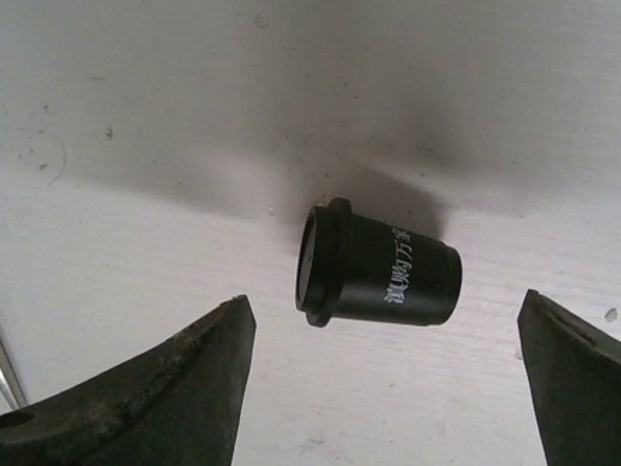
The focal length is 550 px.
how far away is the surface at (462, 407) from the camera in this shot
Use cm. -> 19.5 cm.
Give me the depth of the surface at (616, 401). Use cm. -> 8.9 cm.
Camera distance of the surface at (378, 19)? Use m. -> 0.145 m.
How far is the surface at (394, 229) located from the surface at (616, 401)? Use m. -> 0.076 m.
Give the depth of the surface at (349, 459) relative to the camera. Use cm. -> 21.1 cm.
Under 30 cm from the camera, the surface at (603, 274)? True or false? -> True.
